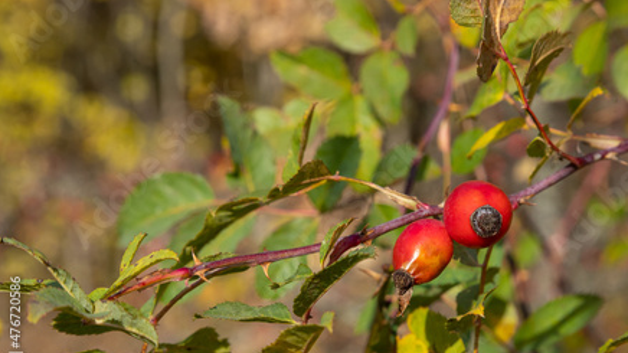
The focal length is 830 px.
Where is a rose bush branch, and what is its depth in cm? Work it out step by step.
Location: (529, 108)
Edges: (499, 41), (576, 166)
Size in pixels = √((576 - 499)² + (166 - 41)²) = 147 px
Actual size ≈ 3.1 cm
Distance from the camera = focal length · actual size / size in pixels = 830 · 3.1 / 147 = 17.5 cm
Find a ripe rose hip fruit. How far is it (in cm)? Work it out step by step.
Location: (419, 255)
Edges: (399, 313), (438, 221)
Size in pixels = √((438 - 399)² + (313 - 221)²) = 100 px
Actual size ≈ 2.1 cm
Distance from the camera = focal length · actual size / size in pixels = 830 · 2.1 / 100 = 17.4 cm
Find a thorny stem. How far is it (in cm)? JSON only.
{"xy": [478, 324], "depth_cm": 19.3}
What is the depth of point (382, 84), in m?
0.29
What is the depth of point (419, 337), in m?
0.20
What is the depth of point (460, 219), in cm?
17.0
